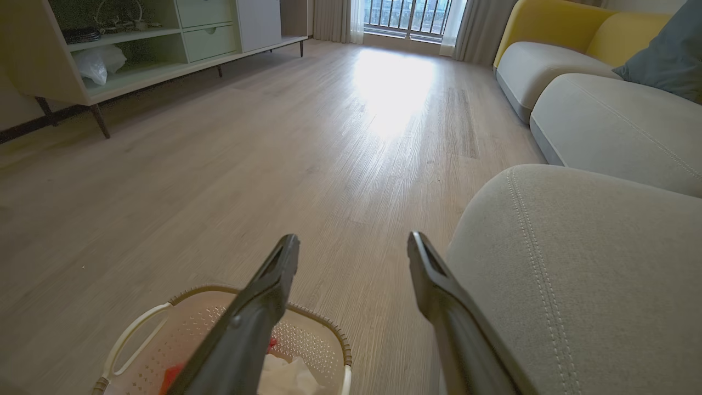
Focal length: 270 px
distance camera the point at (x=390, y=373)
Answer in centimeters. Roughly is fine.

I'd estimate 49 centimetres.

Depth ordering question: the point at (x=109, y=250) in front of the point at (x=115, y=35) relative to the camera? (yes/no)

yes

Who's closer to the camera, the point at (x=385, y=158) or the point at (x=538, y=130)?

The point at (x=385, y=158), it seems.

